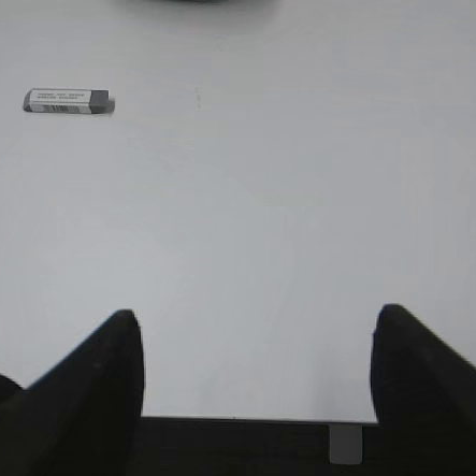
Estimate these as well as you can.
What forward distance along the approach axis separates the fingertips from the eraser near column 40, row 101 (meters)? 0.299 m
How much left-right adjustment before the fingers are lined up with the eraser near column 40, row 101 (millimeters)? left by 155 mm
